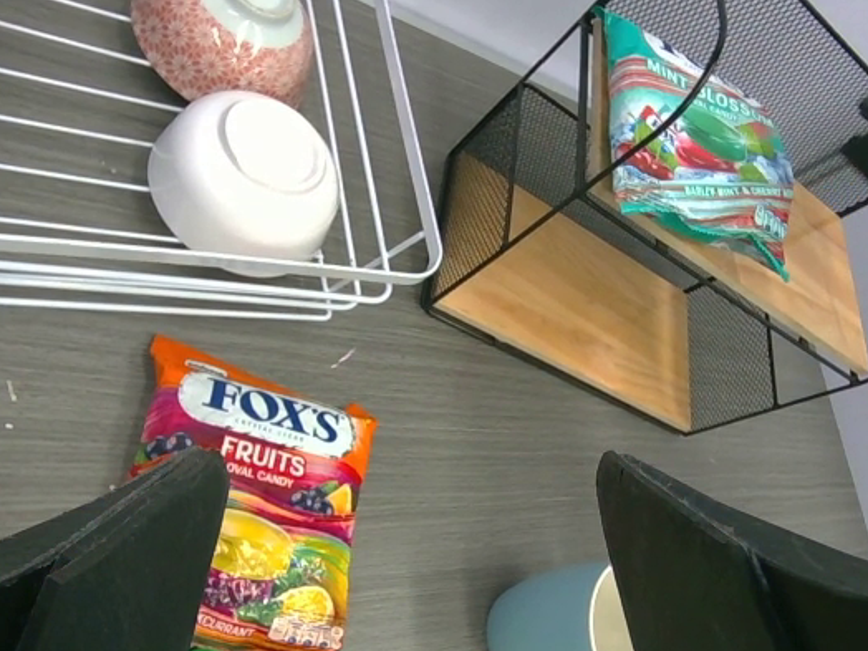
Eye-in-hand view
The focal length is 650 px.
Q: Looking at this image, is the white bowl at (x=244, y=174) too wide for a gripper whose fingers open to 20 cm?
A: No
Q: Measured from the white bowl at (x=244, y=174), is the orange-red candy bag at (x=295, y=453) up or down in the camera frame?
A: Down
